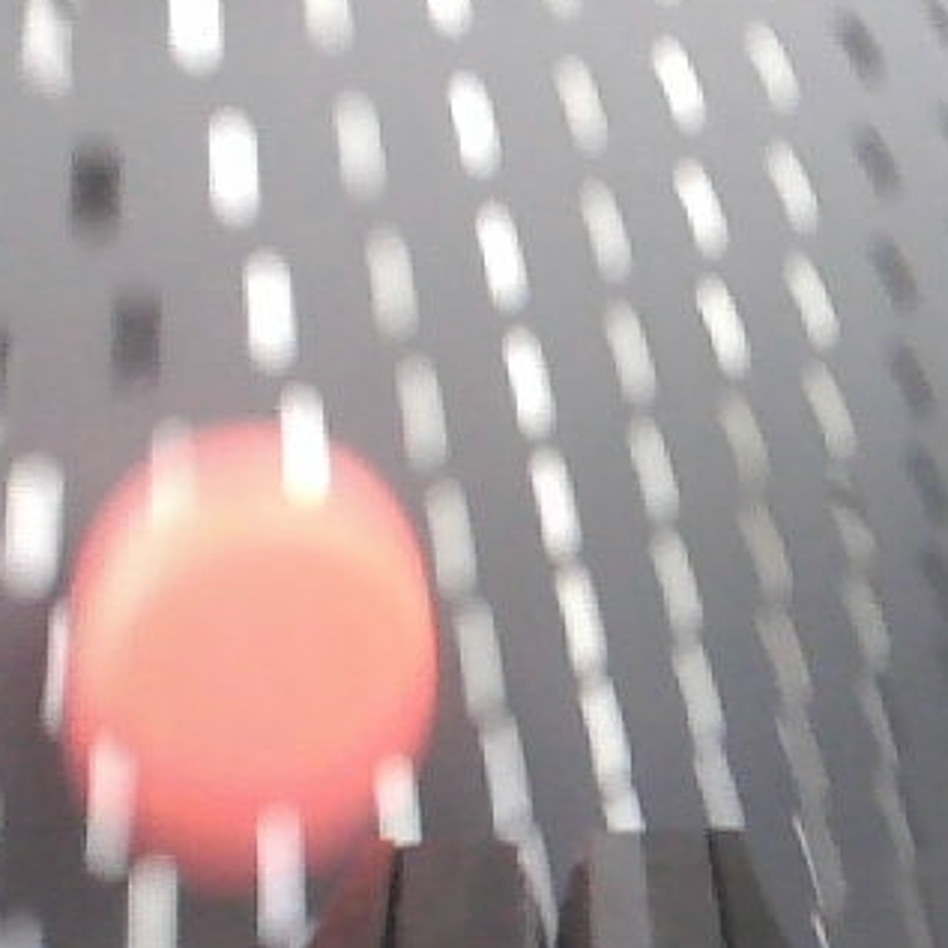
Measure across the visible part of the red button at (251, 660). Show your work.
Real size ≈ 5.4 cm
Edges: (251, 426), (251, 880)
Apparent size = 880 − 426 = 454 px
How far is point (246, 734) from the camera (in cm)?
14.6
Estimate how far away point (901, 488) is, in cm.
22.2
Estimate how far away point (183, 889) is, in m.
0.175
